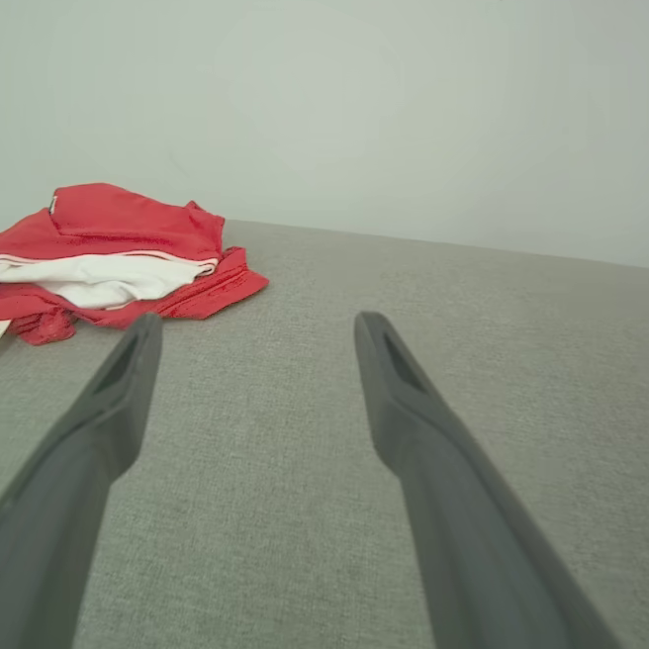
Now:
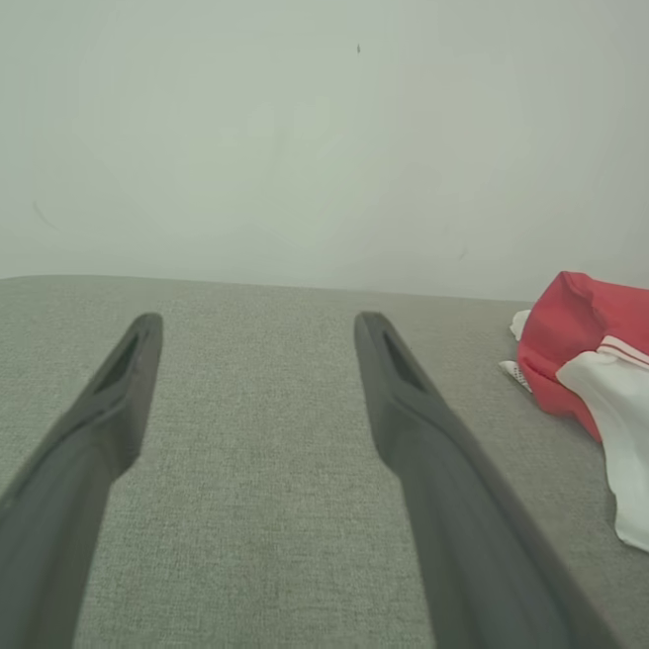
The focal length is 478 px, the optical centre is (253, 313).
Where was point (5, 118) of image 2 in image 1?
[149, 68]
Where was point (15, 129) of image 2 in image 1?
[157, 78]
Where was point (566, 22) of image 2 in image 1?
out of view
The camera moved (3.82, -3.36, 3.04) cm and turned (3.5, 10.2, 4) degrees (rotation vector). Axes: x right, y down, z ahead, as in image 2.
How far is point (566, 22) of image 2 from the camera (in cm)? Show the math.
In image 1: out of view, so can't triangulate
Estimated depth ≈ 54.8 cm
